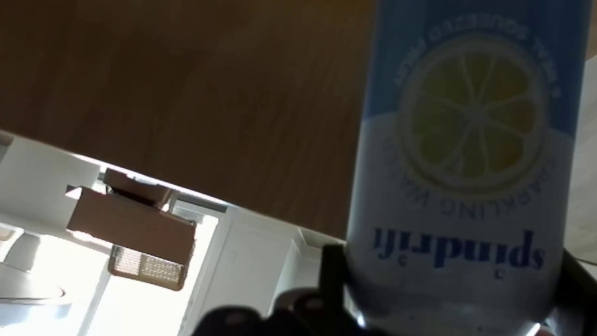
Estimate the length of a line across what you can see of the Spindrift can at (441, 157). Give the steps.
Physical size ≈ 5.6 cm
Opposite edges: (358, 148), (570, 173)
Size in the image = √((570 - 358)² + (173 - 148)²) = 213 px
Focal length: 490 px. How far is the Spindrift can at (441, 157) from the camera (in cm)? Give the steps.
Distance = focal length · physical size / size in the image = 490 · 5.6 / 213 = 12.9 cm
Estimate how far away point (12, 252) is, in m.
3.91
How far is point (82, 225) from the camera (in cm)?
138.1
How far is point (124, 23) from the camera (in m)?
0.29
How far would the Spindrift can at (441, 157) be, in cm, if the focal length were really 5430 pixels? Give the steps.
Distance = focal length · physical size / size in the image = 5430 · 5.6 / 213 = 142.8 cm
